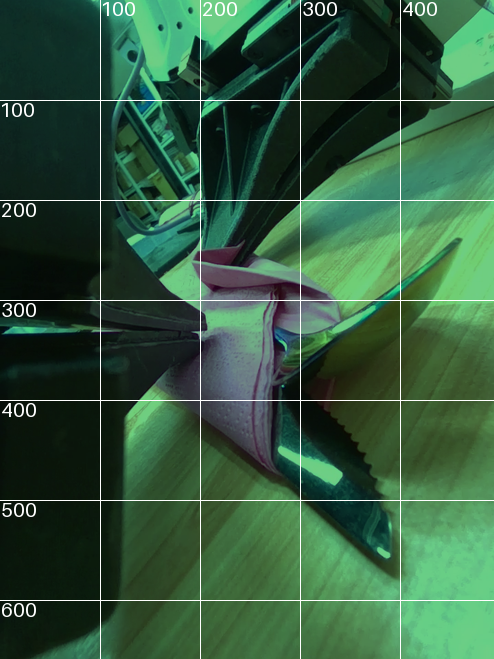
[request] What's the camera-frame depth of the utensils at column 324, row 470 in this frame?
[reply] 0.074 meters.
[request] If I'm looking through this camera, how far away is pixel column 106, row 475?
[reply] 0.033 meters.
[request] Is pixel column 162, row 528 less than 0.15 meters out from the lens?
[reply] Yes.
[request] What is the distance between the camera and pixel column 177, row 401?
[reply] 0.137 meters.
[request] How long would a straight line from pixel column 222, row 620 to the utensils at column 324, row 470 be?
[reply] 0.027 meters.
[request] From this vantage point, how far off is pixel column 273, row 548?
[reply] 0.069 meters.
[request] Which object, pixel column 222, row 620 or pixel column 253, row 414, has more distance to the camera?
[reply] Pixel column 253, row 414.
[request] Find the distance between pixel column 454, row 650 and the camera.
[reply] 0.045 meters.
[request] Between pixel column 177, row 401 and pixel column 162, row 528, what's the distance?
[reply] 0.052 meters.
